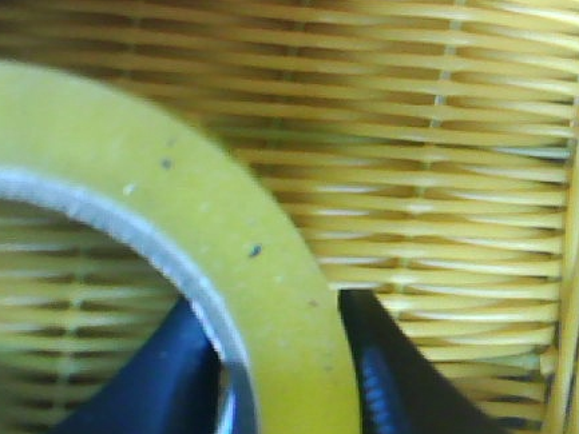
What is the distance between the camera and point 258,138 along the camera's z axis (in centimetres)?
14.2

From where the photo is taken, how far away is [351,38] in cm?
14.0

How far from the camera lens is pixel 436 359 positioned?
15.2 centimetres

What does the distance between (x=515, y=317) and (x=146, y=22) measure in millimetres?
104

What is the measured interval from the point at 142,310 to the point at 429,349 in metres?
0.064

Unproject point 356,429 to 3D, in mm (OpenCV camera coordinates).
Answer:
(9, 30, 95)

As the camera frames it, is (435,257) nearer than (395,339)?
No

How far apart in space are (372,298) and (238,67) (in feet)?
0.197

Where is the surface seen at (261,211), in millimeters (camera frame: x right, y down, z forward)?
(-4, -1, 91)

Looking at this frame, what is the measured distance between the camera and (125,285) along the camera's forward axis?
14.2 cm

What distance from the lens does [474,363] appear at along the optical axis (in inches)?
6.05

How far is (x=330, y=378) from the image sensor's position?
0.307 feet

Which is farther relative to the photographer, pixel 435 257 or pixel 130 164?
pixel 435 257

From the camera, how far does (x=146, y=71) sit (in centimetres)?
13.7

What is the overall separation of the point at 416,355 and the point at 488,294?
68mm

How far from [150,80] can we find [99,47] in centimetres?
1.2

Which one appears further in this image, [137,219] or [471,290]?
[471,290]

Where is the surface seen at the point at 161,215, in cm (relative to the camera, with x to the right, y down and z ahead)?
(-1.7, 0.0, 8.9)

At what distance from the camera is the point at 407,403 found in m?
0.078

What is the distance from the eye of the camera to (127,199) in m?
0.088
